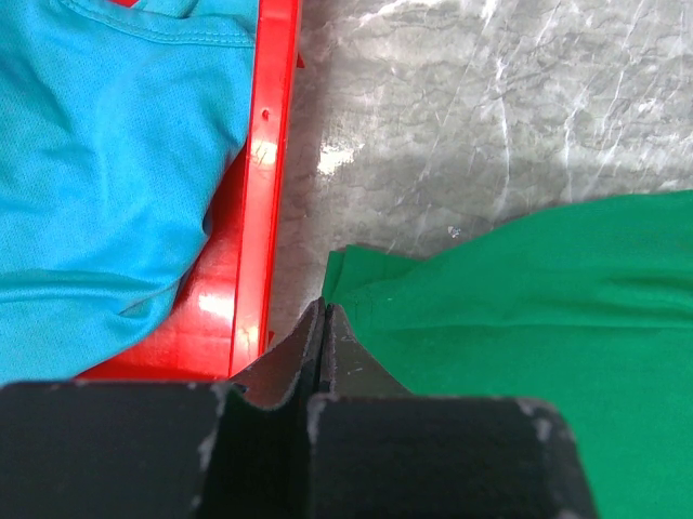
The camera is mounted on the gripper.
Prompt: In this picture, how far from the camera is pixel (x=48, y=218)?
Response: 21.4 cm

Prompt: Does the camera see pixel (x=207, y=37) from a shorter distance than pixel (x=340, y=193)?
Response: yep

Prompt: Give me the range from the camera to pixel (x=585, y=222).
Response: 23.0 cm

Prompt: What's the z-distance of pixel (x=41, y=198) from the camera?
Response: 21.1 cm

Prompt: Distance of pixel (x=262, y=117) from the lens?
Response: 15.5 cm

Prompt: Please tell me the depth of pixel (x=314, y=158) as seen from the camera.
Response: 23.3 cm

